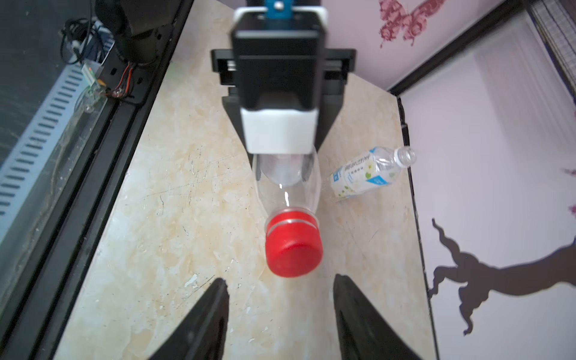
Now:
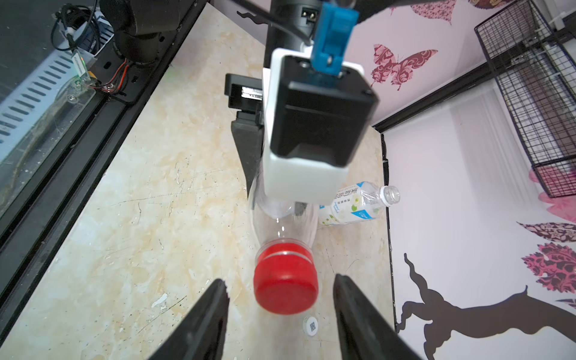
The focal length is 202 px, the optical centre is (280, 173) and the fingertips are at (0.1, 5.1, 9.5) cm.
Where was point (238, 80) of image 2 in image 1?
[222, 55]
